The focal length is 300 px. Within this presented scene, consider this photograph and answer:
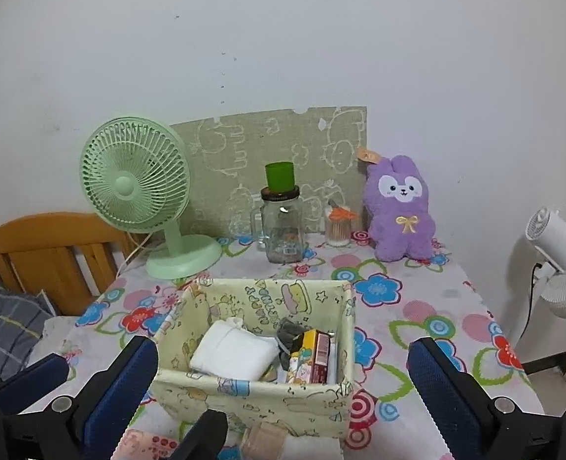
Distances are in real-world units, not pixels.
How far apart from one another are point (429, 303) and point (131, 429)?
0.45 metres

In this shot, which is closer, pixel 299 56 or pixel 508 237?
pixel 299 56

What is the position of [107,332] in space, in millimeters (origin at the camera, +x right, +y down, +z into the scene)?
(-295, 166, 426)

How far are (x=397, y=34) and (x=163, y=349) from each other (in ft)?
2.27

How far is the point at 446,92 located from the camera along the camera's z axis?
55.1 centimetres

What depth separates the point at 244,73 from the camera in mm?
581

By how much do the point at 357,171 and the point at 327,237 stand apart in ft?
0.53

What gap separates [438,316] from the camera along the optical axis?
39.7 centimetres

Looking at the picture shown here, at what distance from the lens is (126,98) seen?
611 millimetres

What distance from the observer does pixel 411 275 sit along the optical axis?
503 millimetres

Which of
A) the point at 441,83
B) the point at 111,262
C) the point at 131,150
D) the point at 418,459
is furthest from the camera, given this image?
the point at 111,262

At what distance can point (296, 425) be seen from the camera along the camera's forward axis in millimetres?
236

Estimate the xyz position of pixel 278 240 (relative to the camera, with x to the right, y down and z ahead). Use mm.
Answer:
(-8, 20, 570)

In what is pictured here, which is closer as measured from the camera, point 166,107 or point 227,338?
point 227,338

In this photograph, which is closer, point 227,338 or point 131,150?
point 227,338

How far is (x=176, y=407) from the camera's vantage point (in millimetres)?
250

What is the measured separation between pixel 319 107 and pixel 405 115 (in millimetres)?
186

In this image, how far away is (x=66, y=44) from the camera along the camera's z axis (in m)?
0.54

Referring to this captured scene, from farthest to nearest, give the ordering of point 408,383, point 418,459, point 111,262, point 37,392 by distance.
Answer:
point 111,262, point 408,383, point 418,459, point 37,392

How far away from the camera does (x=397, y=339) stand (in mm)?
368

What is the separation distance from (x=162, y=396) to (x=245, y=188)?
0.51m

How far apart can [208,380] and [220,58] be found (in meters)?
0.61

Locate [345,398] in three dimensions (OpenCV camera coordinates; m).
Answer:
(0.050, 0.132, 0.209)
